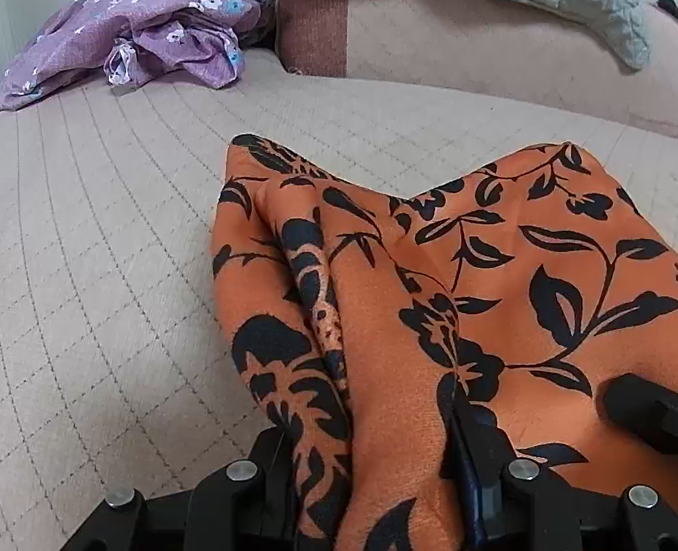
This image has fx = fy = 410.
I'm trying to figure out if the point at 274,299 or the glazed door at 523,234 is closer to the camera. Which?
I can't see the glazed door here.
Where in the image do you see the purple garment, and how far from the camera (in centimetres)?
133,31, 38.2 centimeters
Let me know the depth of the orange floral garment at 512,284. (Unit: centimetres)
15.9 centimeters
